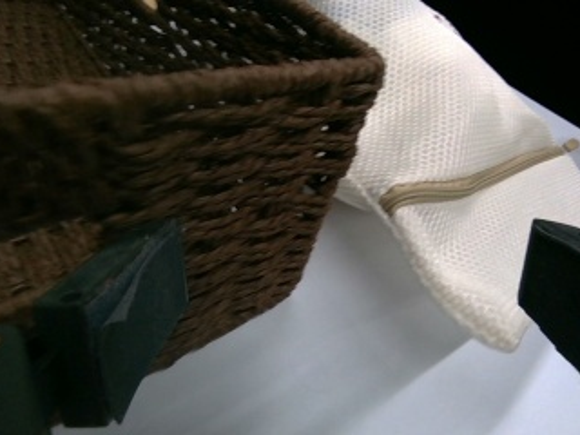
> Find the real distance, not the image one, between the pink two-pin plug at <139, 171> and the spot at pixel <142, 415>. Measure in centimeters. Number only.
pink two-pin plug not visible
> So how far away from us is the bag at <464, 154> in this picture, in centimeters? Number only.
21.7
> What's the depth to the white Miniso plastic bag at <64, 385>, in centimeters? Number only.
white Miniso plastic bag not visible
